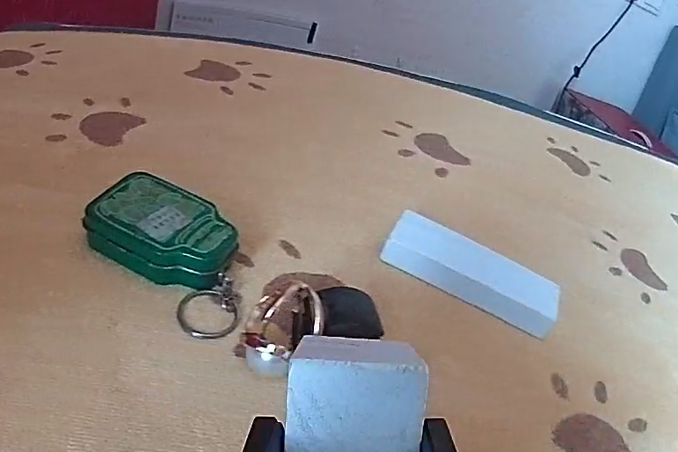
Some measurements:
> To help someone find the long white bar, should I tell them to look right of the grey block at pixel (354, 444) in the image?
yes
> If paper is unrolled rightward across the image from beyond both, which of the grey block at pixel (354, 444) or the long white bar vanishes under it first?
the grey block
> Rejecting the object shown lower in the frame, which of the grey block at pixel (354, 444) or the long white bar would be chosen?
the long white bar
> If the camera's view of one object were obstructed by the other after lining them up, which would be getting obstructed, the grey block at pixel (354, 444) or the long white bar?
the long white bar
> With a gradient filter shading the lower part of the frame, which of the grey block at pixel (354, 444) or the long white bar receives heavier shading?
the grey block
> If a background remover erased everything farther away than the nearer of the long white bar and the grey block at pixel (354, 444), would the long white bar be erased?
yes
